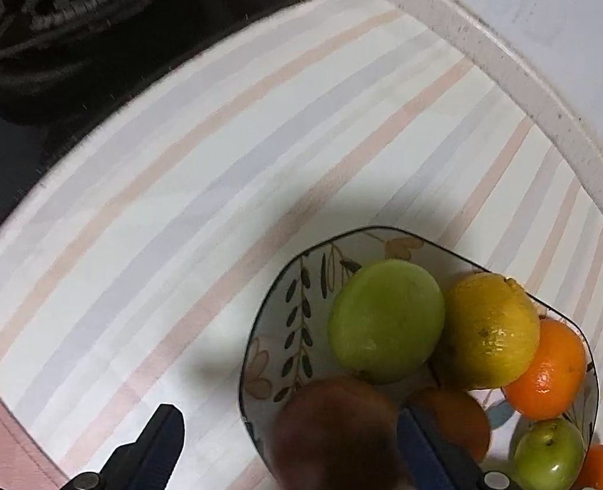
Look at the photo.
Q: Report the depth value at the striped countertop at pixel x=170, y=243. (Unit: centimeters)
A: 19.6 centimeters from the camera.
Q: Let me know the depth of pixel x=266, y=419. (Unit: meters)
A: The camera is 0.157 meters from pixel x=266, y=419.
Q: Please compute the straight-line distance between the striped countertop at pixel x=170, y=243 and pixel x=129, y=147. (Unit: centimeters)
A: 7.5 centimeters
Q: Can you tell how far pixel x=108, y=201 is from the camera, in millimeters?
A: 197 millimeters, roughly.
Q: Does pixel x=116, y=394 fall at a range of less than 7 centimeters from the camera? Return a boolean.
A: false
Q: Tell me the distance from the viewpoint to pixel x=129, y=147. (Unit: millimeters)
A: Somewhere near 209 millimeters.
